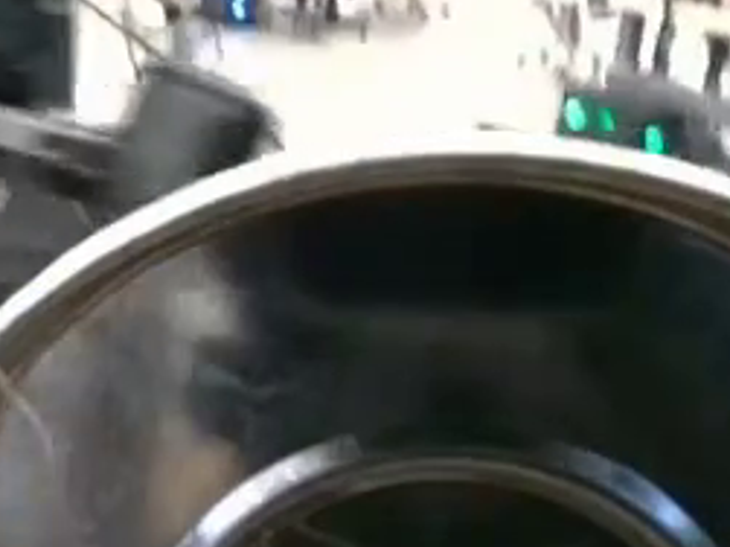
more remote of pixel (472,545) and pixel (408,18): Pixel (408,18).
less depth (pixel (452,327) vs pixel (725,126)): Pixel (452,327).
pixel (559,402) camera range: 0.072 m.
estimated depth of pixel (59,402): 0.070 m.
